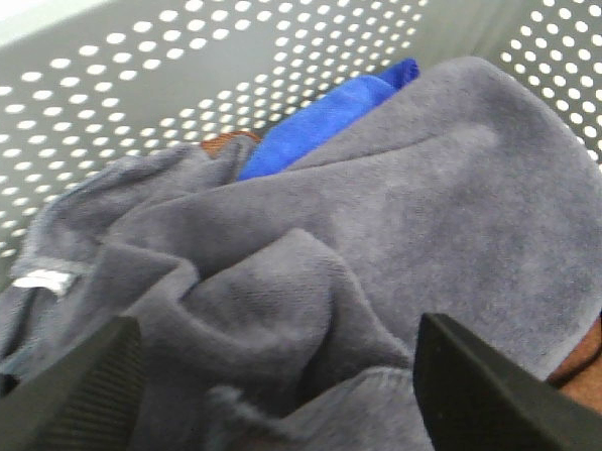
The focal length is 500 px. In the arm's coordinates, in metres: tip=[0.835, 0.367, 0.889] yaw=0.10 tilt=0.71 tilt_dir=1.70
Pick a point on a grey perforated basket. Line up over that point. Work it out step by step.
Grey perforated basket: at (74, 85)
Going straight down, the gripper lands at: (276, 366)
Gap right in the picture ≈ -0.074 m
Gap up in the picture ≈ 0.095 m
Picture right, in the arm's axes = (cos(yaw), sin(yaw)) = (cos(0.10), sin(0.10)) = (0.995, 0.100)
Picture up, in the arm's axes = (-sin(yaw), cos(yaw)) = (-0.100, 0.995)
Move = gap right × picture right + gap up × picture up = -0.074 × (0.995, 0.100) + 0.095 × (-0.100, 0.995) = (-0.083, 0.087) m
New position = tip + move = (0.835, 0.367) + (-0.083, 0.087) = (0.752, 0.454) m
Distance to move = √((-0.083)² + 0.087²) = 0.120 m
Lined up already (within 0.02 m)? 0.120 ≥ 0.02, so no
